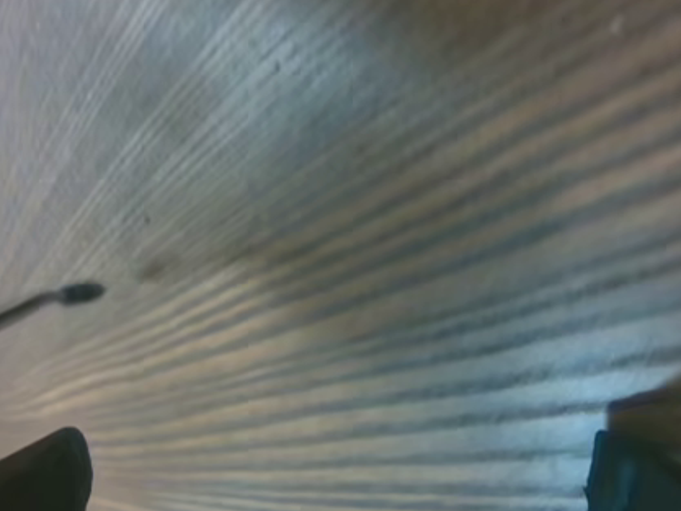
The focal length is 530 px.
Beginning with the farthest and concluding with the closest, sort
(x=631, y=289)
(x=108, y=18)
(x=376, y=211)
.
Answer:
(x=108, y=18) → (x=376, y=211) → (x=631, y=289)

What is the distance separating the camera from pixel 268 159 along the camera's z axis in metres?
0.12

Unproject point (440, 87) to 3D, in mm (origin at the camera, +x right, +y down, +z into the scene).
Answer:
(17, -29, 91)

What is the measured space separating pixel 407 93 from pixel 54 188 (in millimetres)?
158

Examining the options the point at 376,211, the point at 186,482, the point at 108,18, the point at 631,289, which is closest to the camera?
the point at 631,289

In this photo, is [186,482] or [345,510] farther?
[186,482]

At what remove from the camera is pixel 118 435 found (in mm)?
257

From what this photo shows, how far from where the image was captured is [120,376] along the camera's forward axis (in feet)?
0.74

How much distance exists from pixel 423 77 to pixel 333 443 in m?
0.10

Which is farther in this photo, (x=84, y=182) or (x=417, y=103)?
(x=84, y=182)

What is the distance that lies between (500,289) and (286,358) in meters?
0.07

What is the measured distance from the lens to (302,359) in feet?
0.47

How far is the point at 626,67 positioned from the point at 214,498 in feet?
0.69

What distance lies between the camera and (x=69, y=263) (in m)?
0.22

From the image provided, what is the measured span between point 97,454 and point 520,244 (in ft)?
0.92

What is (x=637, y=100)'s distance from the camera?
0.243 feet

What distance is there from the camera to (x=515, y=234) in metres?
0.09

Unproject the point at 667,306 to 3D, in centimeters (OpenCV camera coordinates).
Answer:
(5.1, 0.8, 8.1)

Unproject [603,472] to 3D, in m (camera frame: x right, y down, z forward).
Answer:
(0.046, 0.038, 0.090)

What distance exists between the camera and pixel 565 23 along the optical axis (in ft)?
0.25

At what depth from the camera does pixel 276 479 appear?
17.7 centimetres

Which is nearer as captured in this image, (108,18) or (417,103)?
(417,103)

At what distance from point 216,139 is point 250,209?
1.9 cm
